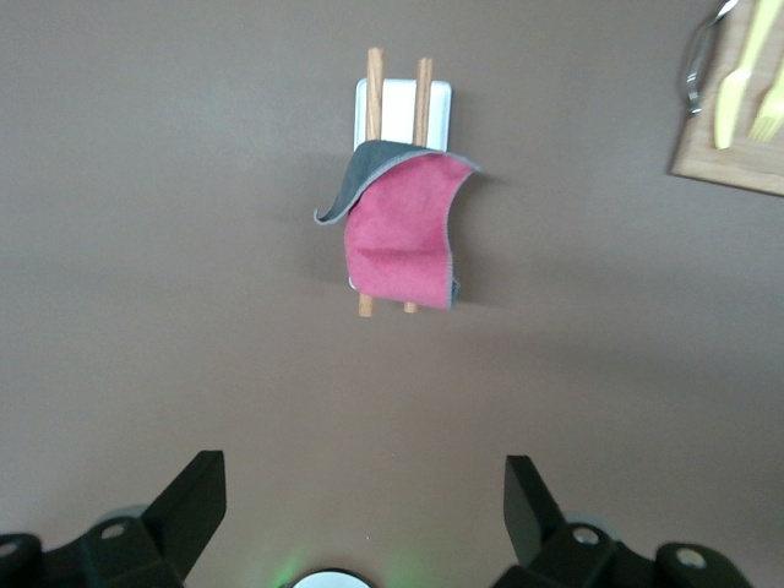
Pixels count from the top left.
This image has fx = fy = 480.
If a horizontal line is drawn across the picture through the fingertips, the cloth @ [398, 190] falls above it.
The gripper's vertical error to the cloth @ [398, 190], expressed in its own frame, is 13.8 cm up.
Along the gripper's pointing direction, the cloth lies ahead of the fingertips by 29.2 cm.
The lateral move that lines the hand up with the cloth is 1.2 cm right.
